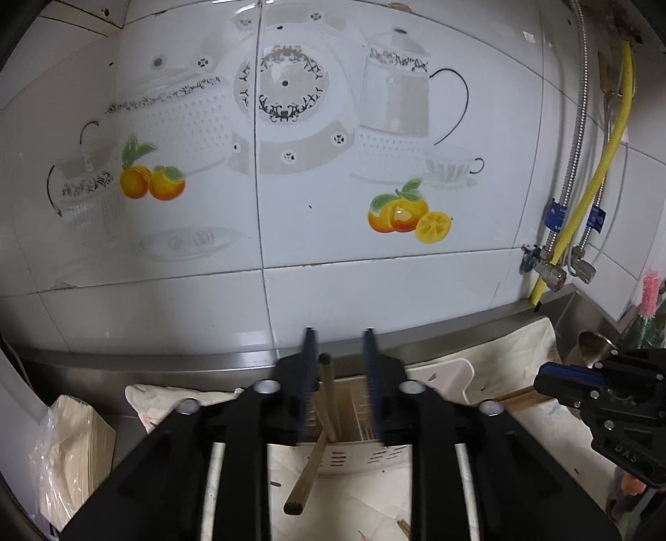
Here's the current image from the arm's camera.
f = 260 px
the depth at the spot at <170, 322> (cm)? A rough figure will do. I'd estimate 25 cm.
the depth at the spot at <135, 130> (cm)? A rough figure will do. I'd estimate 15 cm.
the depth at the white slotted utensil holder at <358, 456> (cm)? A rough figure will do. I'd estimate 21 cm.
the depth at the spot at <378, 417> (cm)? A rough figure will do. I'd estimate 7 cm.
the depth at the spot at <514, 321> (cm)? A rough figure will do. I'd estimate 38 cm.
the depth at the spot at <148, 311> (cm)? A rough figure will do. I'd estimate 24 cm.
